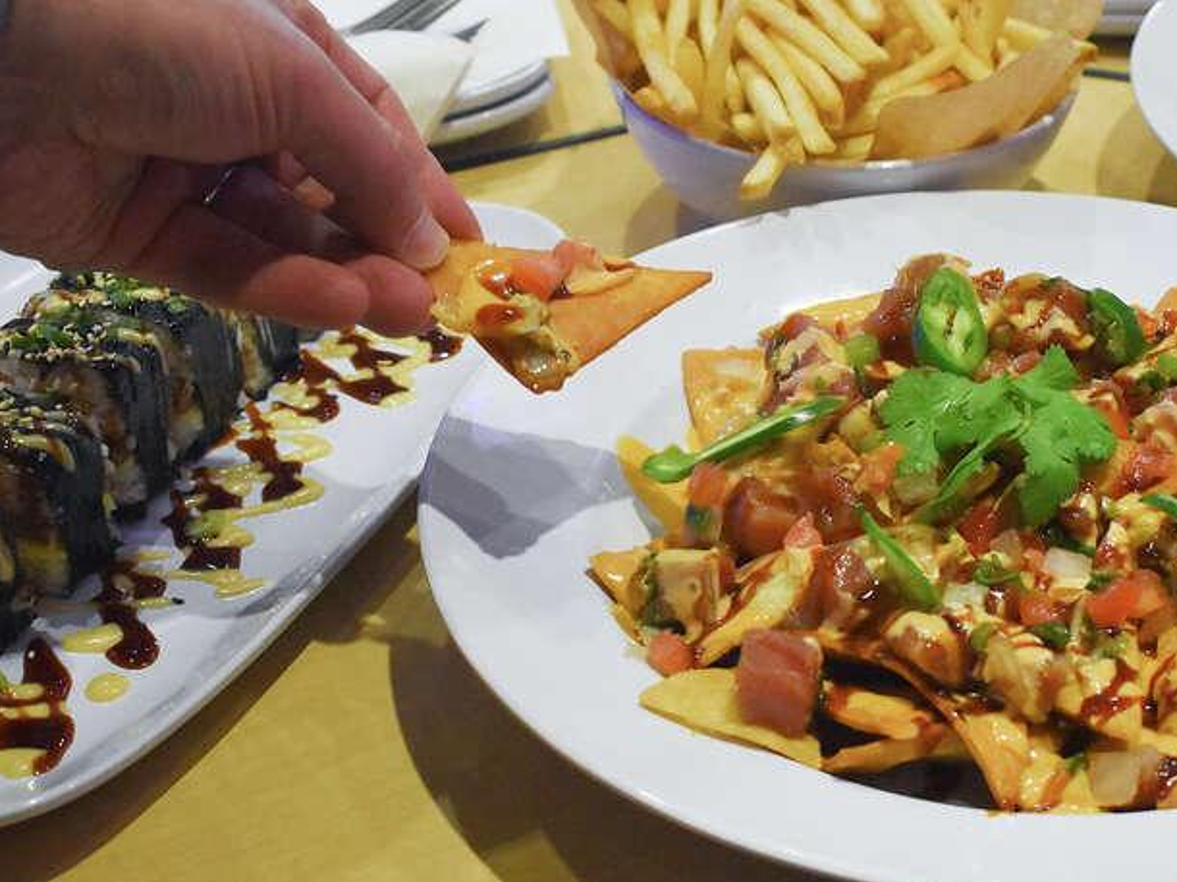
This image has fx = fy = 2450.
<question>Estimate the distance between the camera and the french fries at (817, 10).</question>
<answer>76.9 cm, roughly.</answer>
<question>distance camera the tortilla chip at (562, 313)</question>
<answer>Depth: 64.4 cm.</answer>
<question>how far the french fries at (817, 10) from the white bowl at (826, 182)</question>
<answer>Around 6.0 cm.</answer>
<question>For this image, determine the depth of the white bowl at (826, 182).</question>
<answer>It's 74.9 cm away.</answer>
